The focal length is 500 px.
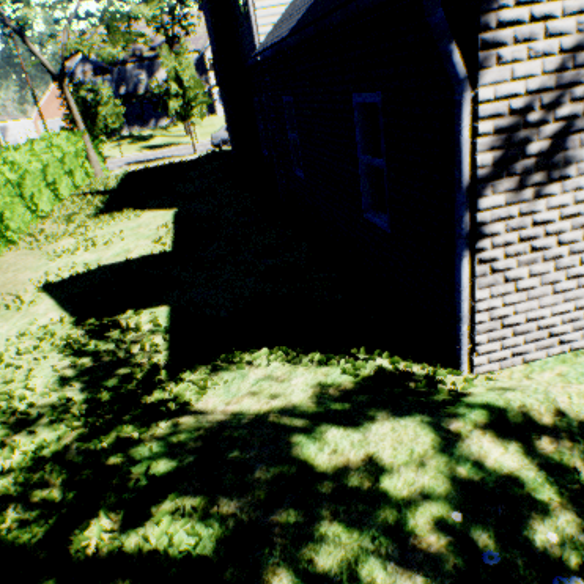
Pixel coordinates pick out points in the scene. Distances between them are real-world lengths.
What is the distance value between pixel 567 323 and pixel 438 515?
2.75 meters

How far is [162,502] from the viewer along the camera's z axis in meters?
3.61

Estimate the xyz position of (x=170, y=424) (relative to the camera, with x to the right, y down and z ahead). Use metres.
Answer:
(-1.21, 1.35, 4.92)

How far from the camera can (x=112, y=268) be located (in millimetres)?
11310

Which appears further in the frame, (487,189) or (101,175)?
(101,175)

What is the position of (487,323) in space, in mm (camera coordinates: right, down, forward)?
(1846, 328, 4744)

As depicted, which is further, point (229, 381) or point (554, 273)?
point (229, 381)

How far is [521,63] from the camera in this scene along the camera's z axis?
4.03 m

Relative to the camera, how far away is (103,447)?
15.5 feet

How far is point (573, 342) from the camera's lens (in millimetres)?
5025

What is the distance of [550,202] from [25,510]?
5.20m

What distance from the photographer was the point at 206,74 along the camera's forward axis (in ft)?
210

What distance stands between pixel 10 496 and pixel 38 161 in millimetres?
20322

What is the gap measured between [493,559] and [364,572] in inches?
30.9

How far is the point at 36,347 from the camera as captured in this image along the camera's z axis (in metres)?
7.68

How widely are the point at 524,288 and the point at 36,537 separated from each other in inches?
184

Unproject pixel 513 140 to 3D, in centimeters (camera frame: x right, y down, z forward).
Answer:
(177, -117, 421)

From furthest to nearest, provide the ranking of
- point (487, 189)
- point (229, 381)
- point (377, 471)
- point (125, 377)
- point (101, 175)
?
point (101, 175)
point (125, 377)
point (229, 381)
point (487, 189)
point (377, 471)

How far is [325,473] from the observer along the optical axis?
356 cm

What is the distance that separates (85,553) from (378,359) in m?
3.26

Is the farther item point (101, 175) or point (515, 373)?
point (101, 175)

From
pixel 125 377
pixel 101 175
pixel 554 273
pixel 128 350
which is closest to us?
pixel 554 273

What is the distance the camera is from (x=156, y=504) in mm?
3619
